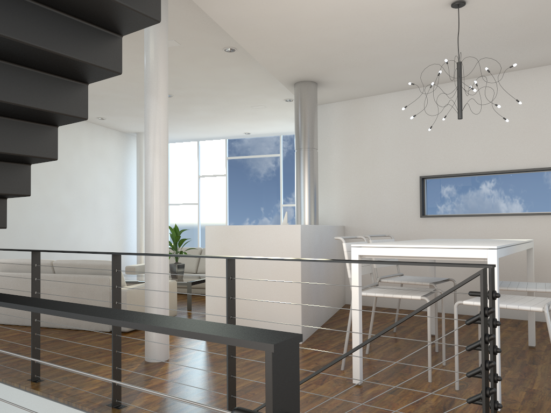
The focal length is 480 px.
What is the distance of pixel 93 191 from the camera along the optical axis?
23.2 ft

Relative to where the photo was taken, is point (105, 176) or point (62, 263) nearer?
point (62, 263)

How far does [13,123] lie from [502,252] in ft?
7.64

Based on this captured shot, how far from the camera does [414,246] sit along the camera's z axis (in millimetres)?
2303

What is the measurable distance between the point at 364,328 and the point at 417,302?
106cm

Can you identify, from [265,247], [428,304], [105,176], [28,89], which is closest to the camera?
[428,304]

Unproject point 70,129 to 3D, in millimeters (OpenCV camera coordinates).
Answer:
(-2847, -1240, 6633)

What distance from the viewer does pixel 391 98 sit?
4871mm

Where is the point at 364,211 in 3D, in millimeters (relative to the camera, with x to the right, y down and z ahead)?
(933, -83, 5027)

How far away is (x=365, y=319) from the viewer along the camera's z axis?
4.27 meters

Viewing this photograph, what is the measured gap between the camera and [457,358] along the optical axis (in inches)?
93.8

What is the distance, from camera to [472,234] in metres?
4.42

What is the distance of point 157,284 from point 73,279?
134 cm

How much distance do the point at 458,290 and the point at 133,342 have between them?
9.65ft

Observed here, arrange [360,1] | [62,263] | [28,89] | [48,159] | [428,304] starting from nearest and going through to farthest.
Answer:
[428,304] → [28,89] → [48,159] → [360,1] → [62,263]

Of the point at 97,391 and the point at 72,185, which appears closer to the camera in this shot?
the point at 97,391

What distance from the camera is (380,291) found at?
277cm

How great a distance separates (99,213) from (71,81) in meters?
5.35

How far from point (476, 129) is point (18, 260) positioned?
429 cm

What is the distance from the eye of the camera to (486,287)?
1.22m

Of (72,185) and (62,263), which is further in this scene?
(72,185)

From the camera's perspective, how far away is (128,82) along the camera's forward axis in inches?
201

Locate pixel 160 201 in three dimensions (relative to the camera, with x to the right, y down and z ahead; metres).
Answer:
(-0.72, -0.11, 2.96)
